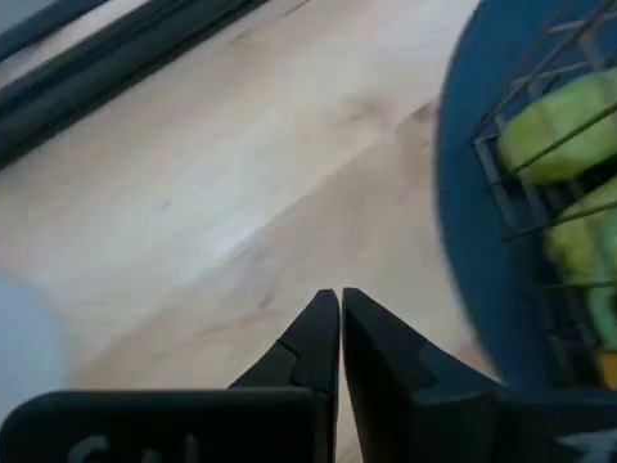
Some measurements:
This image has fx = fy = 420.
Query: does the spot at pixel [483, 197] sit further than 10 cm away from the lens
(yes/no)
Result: Yes.
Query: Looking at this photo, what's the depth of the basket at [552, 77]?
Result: 22.7 cm or so.
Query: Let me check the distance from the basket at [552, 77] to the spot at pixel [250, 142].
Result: Looks like 16.7 cm.
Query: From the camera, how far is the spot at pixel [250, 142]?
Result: About 20.5 cm from the camera.
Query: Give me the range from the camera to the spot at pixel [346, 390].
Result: That's 18.7 cm.
